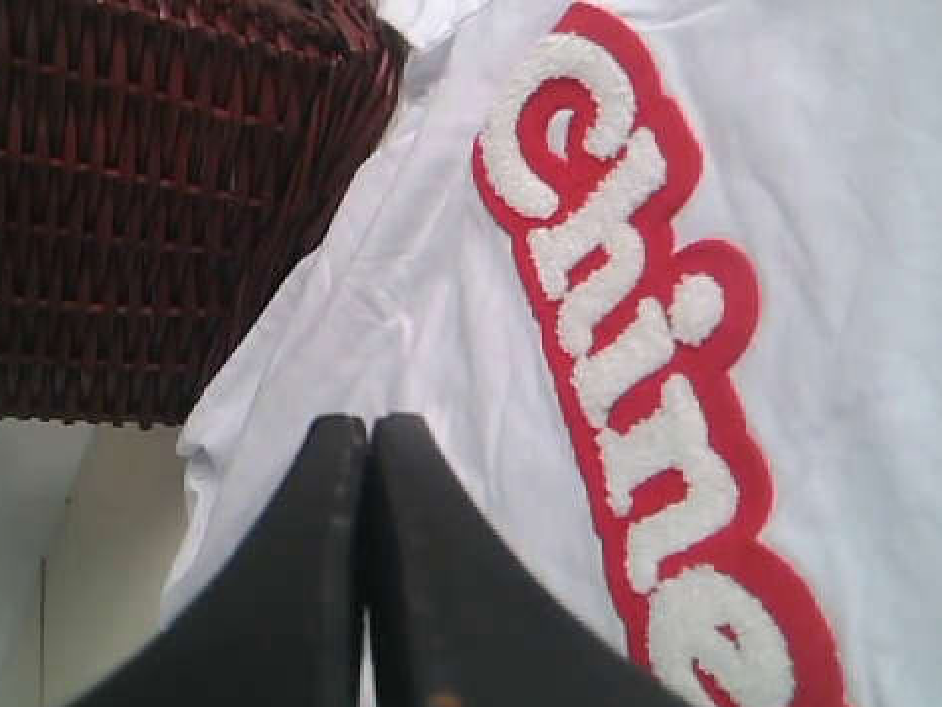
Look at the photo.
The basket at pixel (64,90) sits 35.8 cm from the gripper's fingertips.
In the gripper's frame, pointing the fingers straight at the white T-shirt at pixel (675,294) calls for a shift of 9.1 cm right and 4.5 cm down.
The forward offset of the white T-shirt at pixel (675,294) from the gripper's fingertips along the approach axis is 15.7 cm.
